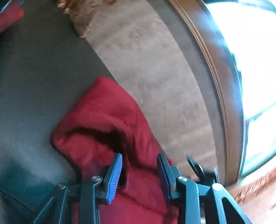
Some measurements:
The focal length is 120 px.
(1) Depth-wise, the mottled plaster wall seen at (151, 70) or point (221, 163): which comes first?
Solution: The mottled plaster wall seen at (151, 70)
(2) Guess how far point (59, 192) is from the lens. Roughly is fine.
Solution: 5 centimetres
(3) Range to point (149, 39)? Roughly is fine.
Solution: 35 centimetres
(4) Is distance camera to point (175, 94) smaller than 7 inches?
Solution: Nope
